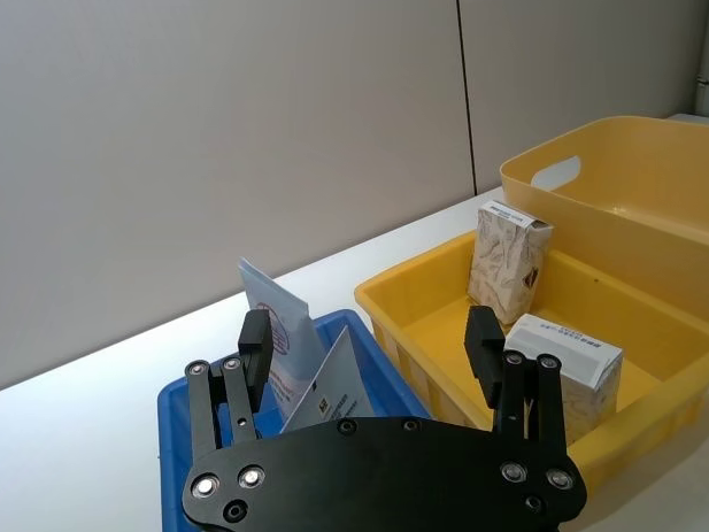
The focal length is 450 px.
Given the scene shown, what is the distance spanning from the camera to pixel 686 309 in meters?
0.314

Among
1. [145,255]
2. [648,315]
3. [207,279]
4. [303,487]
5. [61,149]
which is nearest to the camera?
[303,487]

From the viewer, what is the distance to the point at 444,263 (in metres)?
0.450

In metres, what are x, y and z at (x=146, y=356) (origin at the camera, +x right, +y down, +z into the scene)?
(-0.240, 0.104, 0.522)

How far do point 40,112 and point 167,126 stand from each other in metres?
0.115

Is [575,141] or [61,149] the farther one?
[575,141]

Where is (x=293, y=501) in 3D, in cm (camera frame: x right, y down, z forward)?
(-1.4, 5.4, 10.4)

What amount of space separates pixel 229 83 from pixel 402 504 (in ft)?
1.588

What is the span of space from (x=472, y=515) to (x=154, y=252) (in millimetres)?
526

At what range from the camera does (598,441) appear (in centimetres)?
25.4

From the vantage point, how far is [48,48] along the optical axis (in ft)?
1.368

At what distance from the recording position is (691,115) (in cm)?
75.9

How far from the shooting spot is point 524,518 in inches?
3.89

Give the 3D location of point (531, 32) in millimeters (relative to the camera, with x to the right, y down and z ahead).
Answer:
(234, -309, 589)

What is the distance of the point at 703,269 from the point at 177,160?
1.618ft

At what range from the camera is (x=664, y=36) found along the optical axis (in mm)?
675

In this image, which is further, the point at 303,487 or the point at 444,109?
the point at 444,109

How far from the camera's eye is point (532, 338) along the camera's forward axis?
0.997 ft

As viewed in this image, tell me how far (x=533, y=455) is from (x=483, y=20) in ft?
1.903

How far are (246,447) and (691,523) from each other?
0.296 metres

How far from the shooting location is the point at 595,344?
0.286 m

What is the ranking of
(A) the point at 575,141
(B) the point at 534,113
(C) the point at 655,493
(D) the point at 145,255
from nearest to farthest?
(C) the point at 655,493, (A) the point at 575,141, (D) the point at 145,255, (B) the point at 534,113

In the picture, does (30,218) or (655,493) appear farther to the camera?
(30,218)
